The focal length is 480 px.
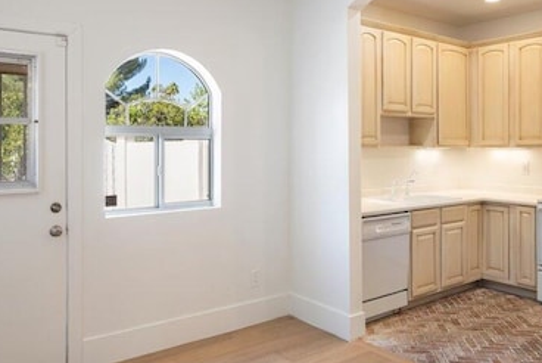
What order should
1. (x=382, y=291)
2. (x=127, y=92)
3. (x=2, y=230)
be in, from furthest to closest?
(x=382, y=291), (x=127, y=92), (x=2, y=230)

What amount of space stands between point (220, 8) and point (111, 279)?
2.16 m

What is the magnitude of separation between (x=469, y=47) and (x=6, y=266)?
482cm

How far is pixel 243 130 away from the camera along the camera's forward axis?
390 cm

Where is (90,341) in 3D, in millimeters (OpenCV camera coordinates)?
(-1176, 1030, 3259)

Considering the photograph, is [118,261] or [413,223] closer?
[118,261]

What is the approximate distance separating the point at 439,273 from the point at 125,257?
2851 millimetres

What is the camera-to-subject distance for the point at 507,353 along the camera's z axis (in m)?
3.49

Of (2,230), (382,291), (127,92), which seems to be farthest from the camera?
(382,291)

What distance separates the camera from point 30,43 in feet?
9.53

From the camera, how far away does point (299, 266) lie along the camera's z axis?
417 centimetres

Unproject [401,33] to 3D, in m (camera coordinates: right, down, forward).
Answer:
(1.24, -1.42, 4.47)

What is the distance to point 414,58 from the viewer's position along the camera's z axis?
463 centimetres

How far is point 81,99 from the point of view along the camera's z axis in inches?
122

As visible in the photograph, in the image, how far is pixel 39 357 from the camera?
309 cm

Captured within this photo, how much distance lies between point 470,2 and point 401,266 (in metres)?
2.75

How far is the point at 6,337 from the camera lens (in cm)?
296

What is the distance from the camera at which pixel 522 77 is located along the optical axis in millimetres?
4795

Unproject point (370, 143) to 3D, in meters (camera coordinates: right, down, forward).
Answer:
(0.90, -0.35, 4.32)

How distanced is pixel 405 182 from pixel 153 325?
3.05m

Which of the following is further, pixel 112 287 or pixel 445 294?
pixel 445 294

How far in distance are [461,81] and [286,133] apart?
228 cm
